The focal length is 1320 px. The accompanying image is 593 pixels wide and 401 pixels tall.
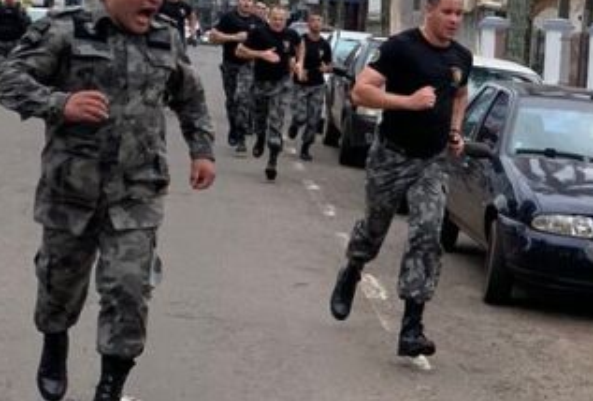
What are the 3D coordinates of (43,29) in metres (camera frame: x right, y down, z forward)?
(-1.00, -0.69, 5.40)

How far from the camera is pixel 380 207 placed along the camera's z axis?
7062mm

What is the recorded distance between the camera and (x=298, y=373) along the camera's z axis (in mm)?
6761

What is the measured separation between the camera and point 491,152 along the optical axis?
30.8ft

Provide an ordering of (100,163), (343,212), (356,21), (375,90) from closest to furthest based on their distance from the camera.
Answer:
(100,163) → (375,90) → (343,212) → (356,21)

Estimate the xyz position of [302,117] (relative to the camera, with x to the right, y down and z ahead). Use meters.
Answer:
(0.07, -1.05, 16.77)

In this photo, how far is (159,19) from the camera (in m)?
5.64

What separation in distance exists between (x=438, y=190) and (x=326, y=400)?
53.6 inches

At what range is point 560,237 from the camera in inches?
327

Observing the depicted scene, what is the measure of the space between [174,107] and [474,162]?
4605 mm

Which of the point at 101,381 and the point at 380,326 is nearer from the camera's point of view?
the point at 101,381

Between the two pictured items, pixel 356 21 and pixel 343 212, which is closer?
pixel 343 212

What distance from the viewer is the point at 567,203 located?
27.7 ft

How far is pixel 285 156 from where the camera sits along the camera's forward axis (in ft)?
57.3

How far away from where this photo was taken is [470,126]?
10.6 m

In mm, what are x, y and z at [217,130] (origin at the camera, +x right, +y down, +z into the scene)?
(-1220, -1102, 20945)

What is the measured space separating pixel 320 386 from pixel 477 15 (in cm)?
3660

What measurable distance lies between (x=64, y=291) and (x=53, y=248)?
0.64ft

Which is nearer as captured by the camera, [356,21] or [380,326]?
[380,326]

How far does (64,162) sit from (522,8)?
622 inches

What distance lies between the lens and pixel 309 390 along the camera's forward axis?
646 centimetres

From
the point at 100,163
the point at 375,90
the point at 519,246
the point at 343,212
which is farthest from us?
the point at 343,212

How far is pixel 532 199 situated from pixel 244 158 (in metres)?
8.40
